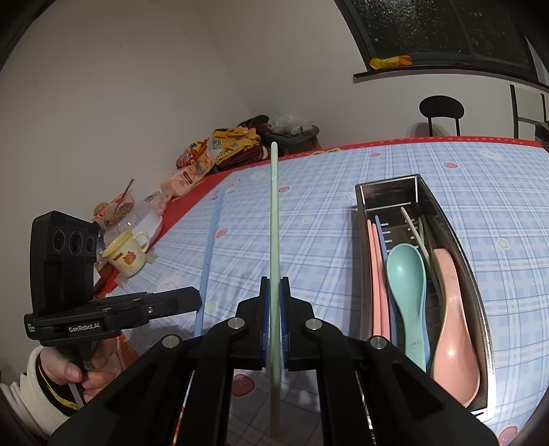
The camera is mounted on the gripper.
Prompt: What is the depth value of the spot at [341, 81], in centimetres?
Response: The depth is 95.5 centimetres.

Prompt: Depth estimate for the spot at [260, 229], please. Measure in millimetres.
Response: About 362 millimetres from the camera.

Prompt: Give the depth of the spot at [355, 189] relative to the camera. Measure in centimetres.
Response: 26.5 centimetres.

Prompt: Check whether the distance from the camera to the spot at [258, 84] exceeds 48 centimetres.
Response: yep

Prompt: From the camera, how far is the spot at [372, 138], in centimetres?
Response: Roughly 109.4 centimetres from the viewpoint.

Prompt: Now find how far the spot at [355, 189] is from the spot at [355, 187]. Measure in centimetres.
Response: About 0.7 centimetres apart.

